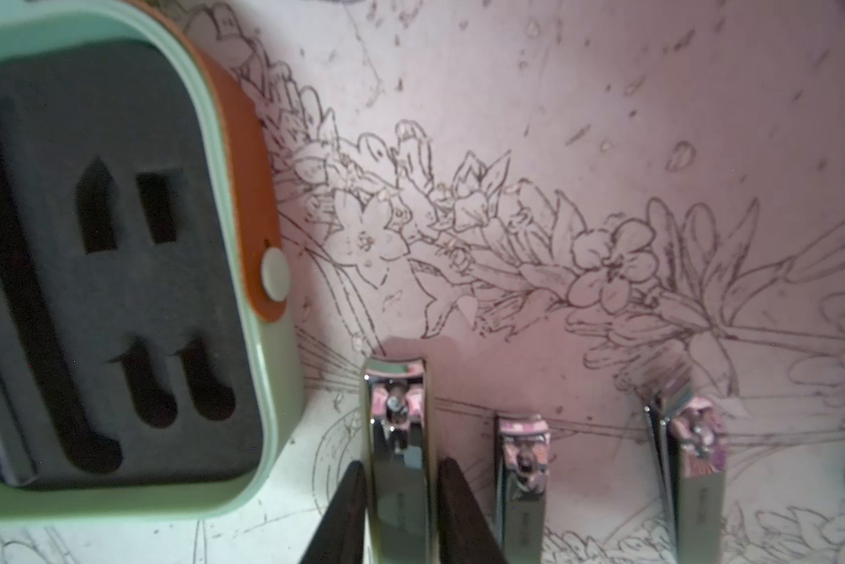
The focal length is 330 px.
[request] I need the approach-axis distance from the fingertips to the black foam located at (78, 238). In centimeters, please.
[reply] 0.9
[request] Calculate the tool-frame translation, excluding approach, that aligns the gripper with the grey metal nail clipper located at (684, 423). In centimeters, please.
[reply] right: 6.6 / up: 2.7
[request] Estimate the vertical offset, in the end effector's frame, from the end-effector axis to the black foam. In centimeters, please.
[reply] up: 6.4
[request] What's the left-right separation from the fingertips to the black foam? In centimeters, please.
[reply] left: 7.4
